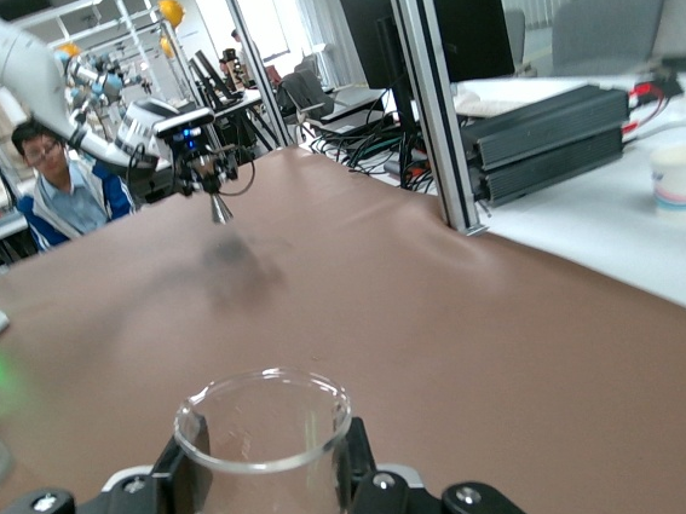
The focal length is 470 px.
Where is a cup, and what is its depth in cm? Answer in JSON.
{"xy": [666, 166], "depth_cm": 57.7}
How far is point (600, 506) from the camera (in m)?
0.332
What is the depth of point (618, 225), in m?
0.634
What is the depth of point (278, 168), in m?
1.555
